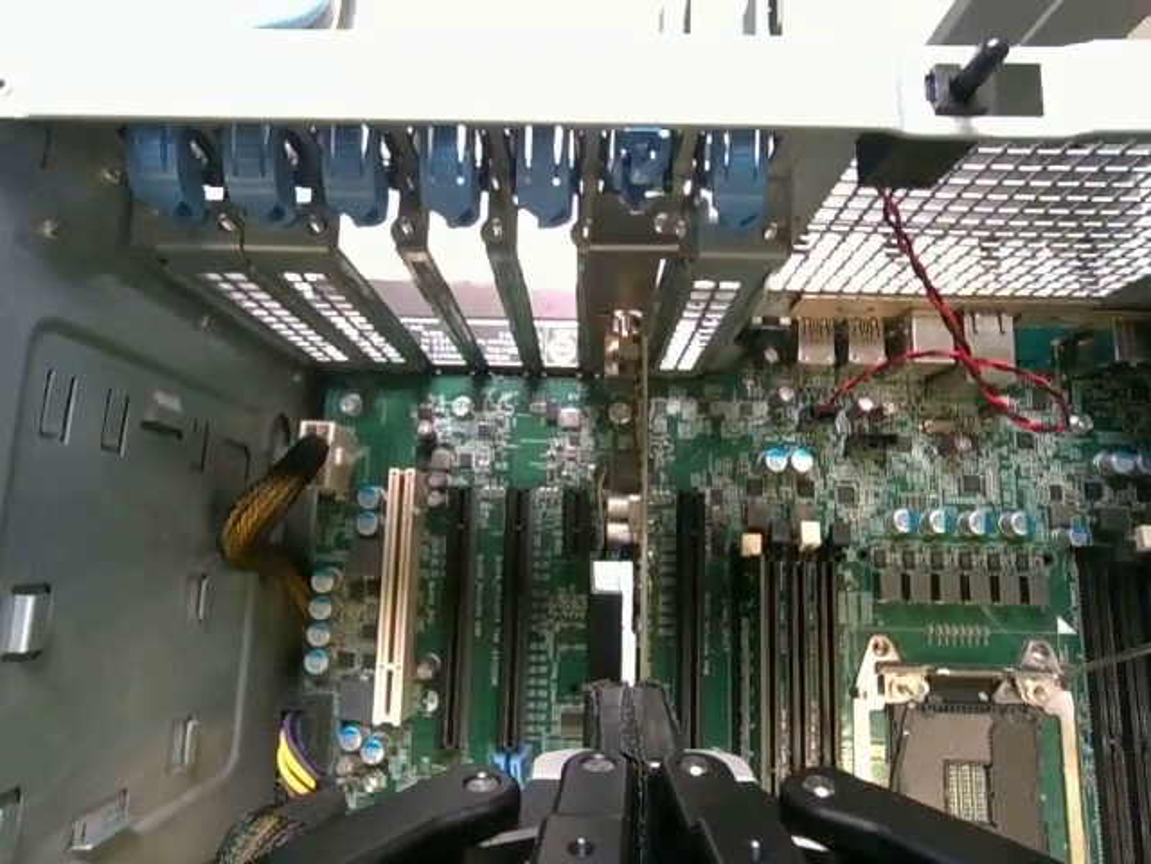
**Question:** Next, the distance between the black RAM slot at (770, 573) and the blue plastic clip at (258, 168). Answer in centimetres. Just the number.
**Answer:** 19.6

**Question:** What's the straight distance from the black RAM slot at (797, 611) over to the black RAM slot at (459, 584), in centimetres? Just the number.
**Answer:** 11.9

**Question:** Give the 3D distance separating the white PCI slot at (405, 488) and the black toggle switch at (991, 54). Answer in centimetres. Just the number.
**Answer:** 20.1

